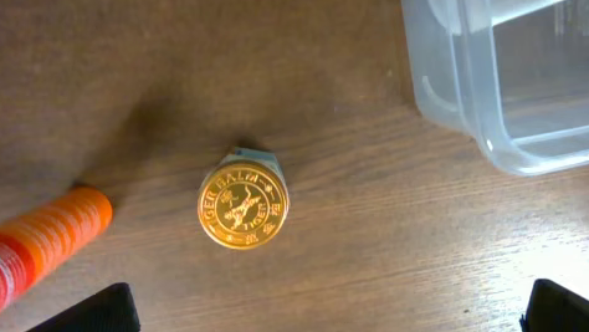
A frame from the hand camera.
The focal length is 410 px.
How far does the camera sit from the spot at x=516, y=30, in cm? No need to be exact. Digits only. 22
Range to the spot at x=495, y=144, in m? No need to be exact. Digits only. 0.13
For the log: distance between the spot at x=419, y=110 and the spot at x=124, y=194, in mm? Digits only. 171
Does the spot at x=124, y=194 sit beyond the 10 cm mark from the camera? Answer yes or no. Yes
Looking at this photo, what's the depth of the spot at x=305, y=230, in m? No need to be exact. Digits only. 0.24
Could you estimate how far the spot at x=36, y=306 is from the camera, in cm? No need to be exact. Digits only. 24
